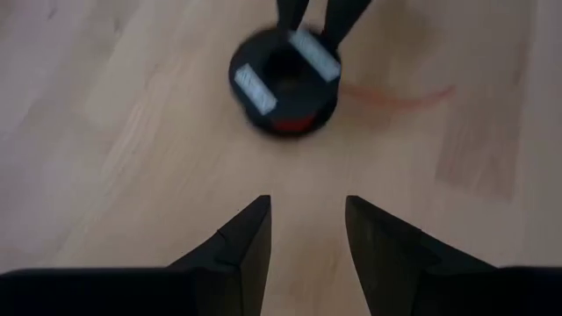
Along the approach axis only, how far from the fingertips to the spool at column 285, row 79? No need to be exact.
It's 8 centimetres.
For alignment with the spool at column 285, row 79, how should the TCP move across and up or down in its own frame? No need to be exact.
You'd move 1 centimetre left and 4 centimetres up.
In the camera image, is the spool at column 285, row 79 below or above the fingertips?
The spool at column 285, row 79 appears above the fingertips in the camera image.
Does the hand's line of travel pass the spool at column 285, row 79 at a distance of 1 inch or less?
No
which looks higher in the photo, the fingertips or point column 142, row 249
In the photo, the fingertips appear higher than point column 142, row 249.
